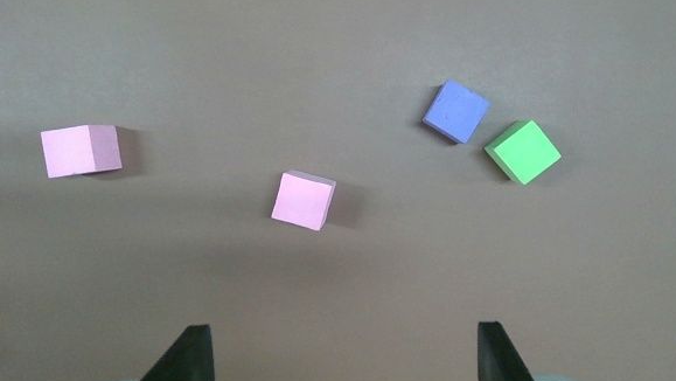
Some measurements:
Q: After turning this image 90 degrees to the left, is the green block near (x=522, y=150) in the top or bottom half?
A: Top.
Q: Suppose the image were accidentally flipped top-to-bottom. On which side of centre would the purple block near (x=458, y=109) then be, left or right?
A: Right.
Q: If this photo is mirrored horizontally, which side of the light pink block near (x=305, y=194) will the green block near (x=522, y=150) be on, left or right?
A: Left.
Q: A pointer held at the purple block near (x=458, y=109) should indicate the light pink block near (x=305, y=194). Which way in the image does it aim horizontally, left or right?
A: Left.
